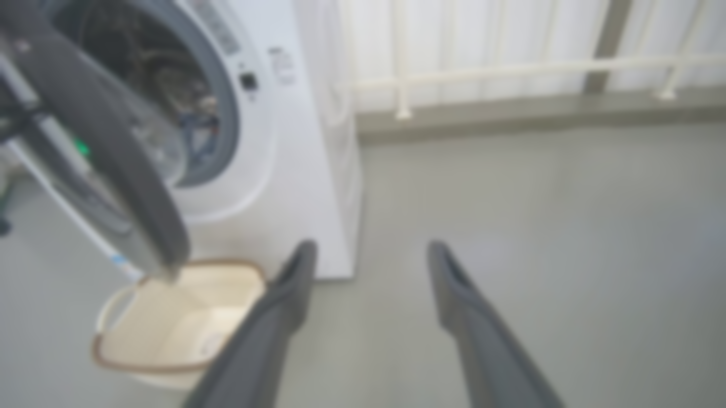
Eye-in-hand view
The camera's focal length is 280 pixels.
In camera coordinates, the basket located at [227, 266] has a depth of 54.9 cm.
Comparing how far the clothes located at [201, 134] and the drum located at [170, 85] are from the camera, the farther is the drum.
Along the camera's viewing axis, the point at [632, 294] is 50.0 cm out.
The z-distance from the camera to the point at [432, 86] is 121.3 cm.
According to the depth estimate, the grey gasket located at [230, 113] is 41.3 cm from the camera.
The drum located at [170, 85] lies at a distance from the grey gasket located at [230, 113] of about 42.4 cm.
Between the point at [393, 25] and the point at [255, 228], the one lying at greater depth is the point at [393, 25].
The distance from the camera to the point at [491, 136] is 112.1 cm.
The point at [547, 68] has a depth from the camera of 106.4 cm.
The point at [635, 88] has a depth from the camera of 111.0 cm.
